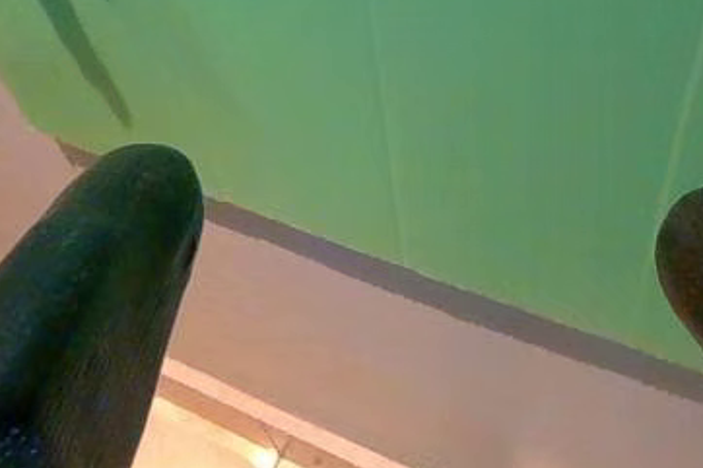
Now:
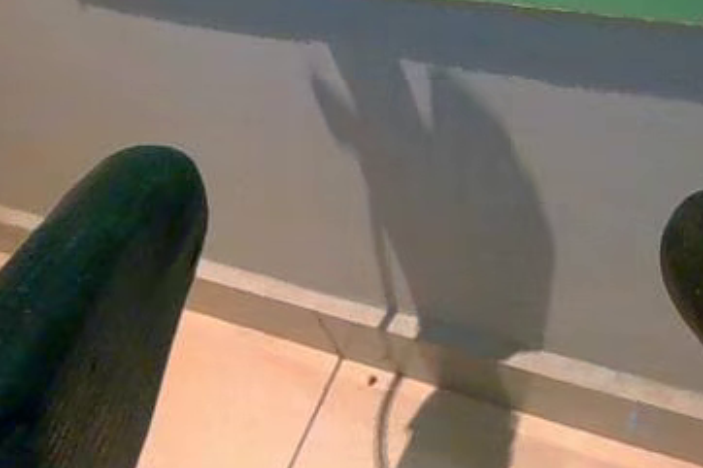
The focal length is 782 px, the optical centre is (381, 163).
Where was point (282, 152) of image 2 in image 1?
[236, 303]
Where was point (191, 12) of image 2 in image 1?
hidden
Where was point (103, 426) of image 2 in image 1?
on the gripper
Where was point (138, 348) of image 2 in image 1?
on the gripper
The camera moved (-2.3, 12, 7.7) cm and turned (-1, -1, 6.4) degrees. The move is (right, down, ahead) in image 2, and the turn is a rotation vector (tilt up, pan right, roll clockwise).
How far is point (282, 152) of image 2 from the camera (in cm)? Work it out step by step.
Same point in image 1: (236, 303)
Lens distortion: small
Without the rotation = (236, 303) rotated by (1, 1, -6.4) degrees = (266, 303)
Parallax in y = 303 - 152 = 151 px
Pixels from centre = 303 - 163 = 140 px
Depth = (focal length × move down - pixels from centre × move ahead) / parallax = (782 × 12 - 140 × 7.7) / 151 = (9384 - 1078) / 151 = 8306 / 151 = 55.0 cm
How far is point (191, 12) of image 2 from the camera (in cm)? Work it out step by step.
Same point in image 1: hidden, so can't triangulate
Estimated depth ≈ 46.0 cm
